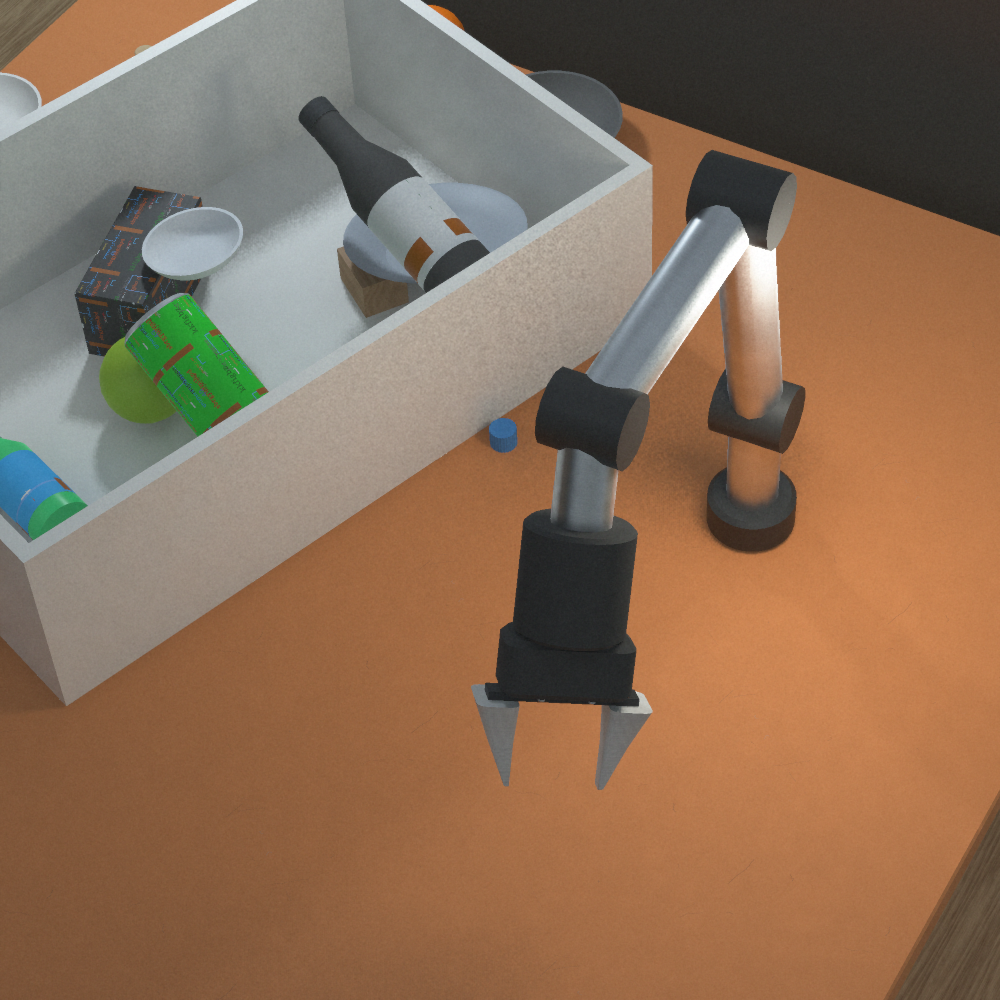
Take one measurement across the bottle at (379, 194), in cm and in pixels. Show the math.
Real span ≈ 5.8 cm
Endpoints: (357, 214), (411, 166)
Span in the image = √((411 − 357)² + (214 − 166)²) = 72 px
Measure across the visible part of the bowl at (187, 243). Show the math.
Real span ≈ 8.1 cm
Endpoints: (143, 243), (240, 243)
Span in the image = 240 − 143 = 97 px
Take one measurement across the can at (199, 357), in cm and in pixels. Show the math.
Real span ≈ 6.5 cm
Endpoints: (160, 390), (224, 338)
Span in the image = √((224 − 160)² + (390 − 338)²) = 82 px
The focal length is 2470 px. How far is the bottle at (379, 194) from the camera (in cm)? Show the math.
Distance from the camera = focal length × real span / span in the image = 2470 × 5.8 / 72 = 199.0 cm
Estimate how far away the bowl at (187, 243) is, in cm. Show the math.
Distance from the camera = focal length × real span / span in the image = 2470 × 8.1 / 97 = 206.3 cm
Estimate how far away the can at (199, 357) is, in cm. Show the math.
Distance from the camera = focal length × real span / span in the image = 2470 × 6.5 / 82 = 195.8 cm
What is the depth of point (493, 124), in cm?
209.9
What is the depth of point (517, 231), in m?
2.072
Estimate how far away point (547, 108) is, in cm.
201.5
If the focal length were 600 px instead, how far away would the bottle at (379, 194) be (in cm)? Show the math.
Distance from the camera = focal length × real span / span in the image = 600 × 5.8 / 72 = 48.3 cm
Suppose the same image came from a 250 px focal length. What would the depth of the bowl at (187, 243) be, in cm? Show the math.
Distance from the camera = focal length × real span / span in the image = 250 × 8.1 / 97 = 20.9 cm
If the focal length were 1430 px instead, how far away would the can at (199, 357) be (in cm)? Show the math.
Distance from the camera = focal length × real span / span in the image = 1430 × 6.5 / 82 = 113.4 cm
